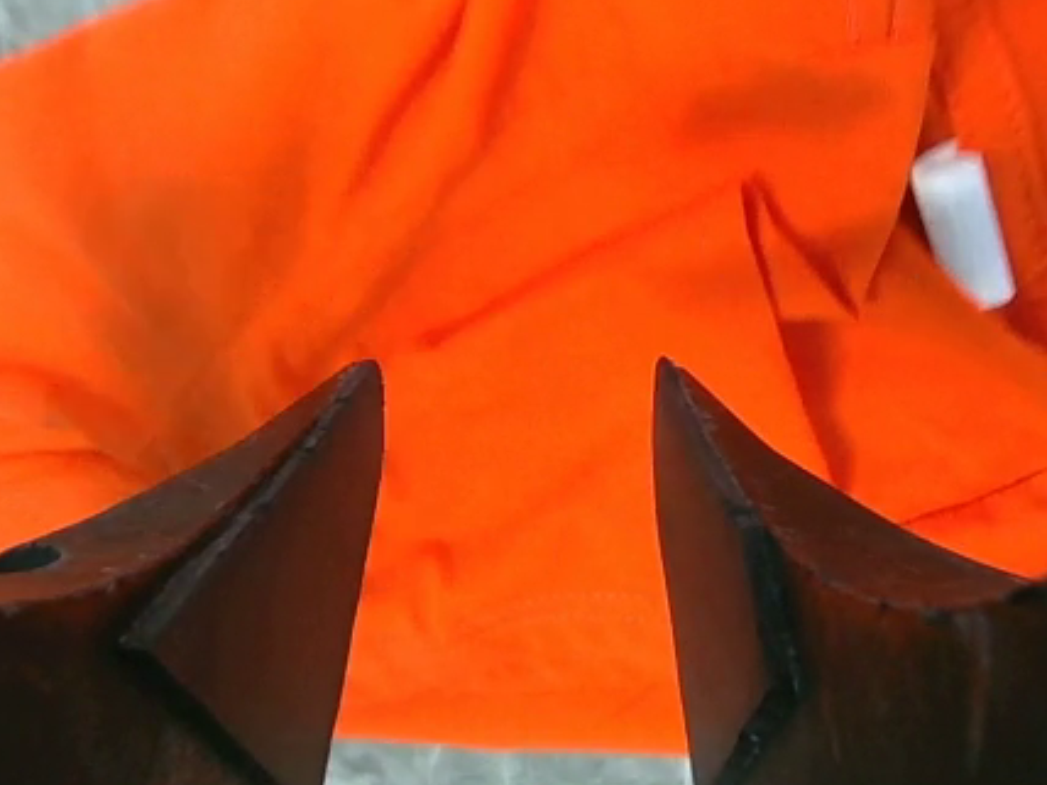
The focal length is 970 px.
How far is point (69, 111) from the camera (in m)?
0.248
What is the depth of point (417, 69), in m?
0.188
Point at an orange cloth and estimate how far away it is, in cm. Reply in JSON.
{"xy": [558, 108], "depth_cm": 18.0}
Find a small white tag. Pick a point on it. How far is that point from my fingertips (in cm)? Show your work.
Where the fingertips would meet: at (513, 388), depth ≈ 14.9 cm
Small white tag: at (950, 182), depth ≈ 15.6 cm
Forward = object depth - fingertip depth = 15.6 - 14.9 = 0.7 cm
Right of the fingertips ≈ 7.1 cm
Down from the fingertips ≈ -3.3 cm
Straight-line distance = √(forward² + right² + down²) = √(0.7² + 7.1² + (-3.3)²) = 7.9 cm
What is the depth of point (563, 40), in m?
0.175
